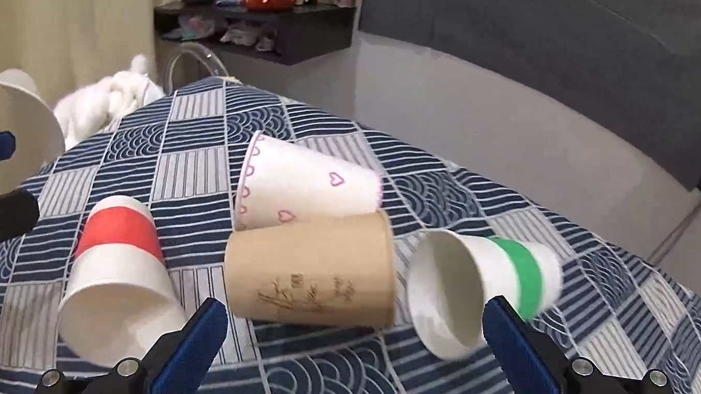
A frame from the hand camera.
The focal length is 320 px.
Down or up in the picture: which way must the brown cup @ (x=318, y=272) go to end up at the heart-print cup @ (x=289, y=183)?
up
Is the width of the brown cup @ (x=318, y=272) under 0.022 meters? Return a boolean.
false
